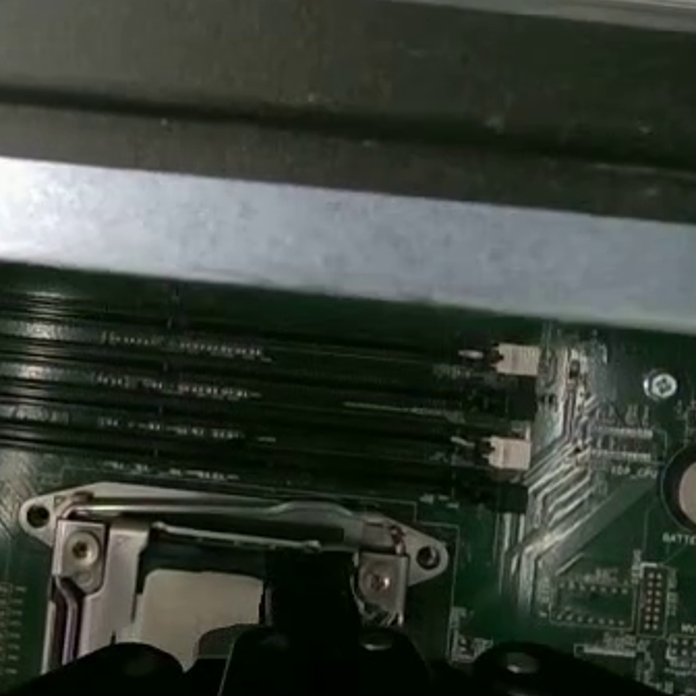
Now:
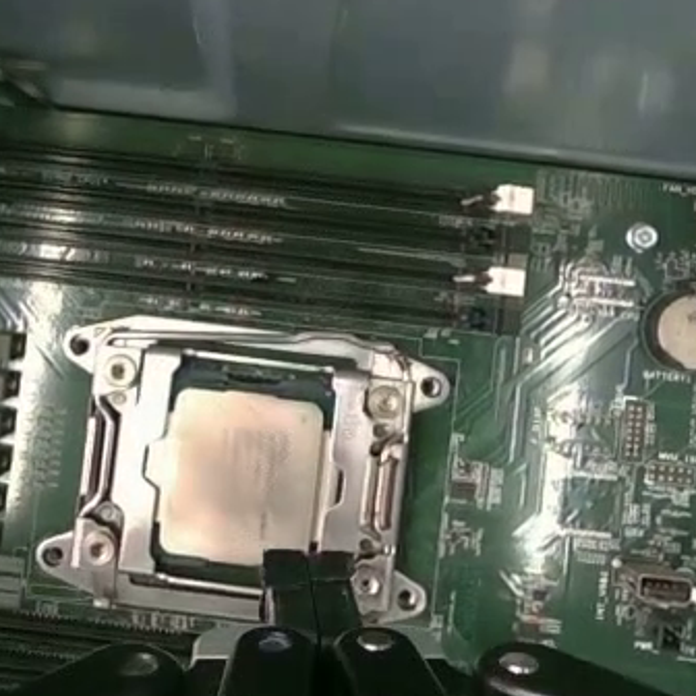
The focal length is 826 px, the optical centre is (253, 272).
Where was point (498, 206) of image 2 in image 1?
[500, 365]
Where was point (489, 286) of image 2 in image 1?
[492, 457]
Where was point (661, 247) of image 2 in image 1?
[681, 396]
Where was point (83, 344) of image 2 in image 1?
[42, 514]
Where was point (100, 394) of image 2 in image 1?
[61, 575]
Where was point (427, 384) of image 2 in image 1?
[423, 554]
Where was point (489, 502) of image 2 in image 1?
hidden
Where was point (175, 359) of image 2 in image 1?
[142, 535]
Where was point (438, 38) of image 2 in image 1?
hidden
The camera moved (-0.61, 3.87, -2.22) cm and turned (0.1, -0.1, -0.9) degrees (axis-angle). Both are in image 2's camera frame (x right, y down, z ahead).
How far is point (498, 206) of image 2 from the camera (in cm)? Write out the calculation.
Same point in image 1: (500, 365)
Lens distortion: small
With the camera's turn undone = (500, 365) rotated by (-0.1, 0.1, 0.9) degrees = (500, 370)
Disparity in y = 370 - 206 = 164 px
Pixels from centre = 370 - 272 = 98 px
Depth = (focal length * move down - pixels from centre * move ahead) / disparity = (826 * 3.87 - 98 * (-2.22)) / 164 = (3196.62 - (-217.56)) / 164 = 3414.18 / 164 = 20.8 cm
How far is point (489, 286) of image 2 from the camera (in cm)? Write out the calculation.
Same point in image 1: (492, 457)
Lens distortion: small
With the camera's turn undone = (492, 457) rotated by (-0.1, 0.1, 0.9) degrees = (491, 462)
Disparity in y = 462 - 286 = 176 px
Pixels from centre = 462 - 272 = 190 px
Depth = (focal length * move down - pixels from centre * move ahead) / disparity = (826 * 3.87 - 190 * (-2.22)) / 176 = (3196.62 - (-421.8)) / 176 = 3618.42 / 176 = 20.6 cm
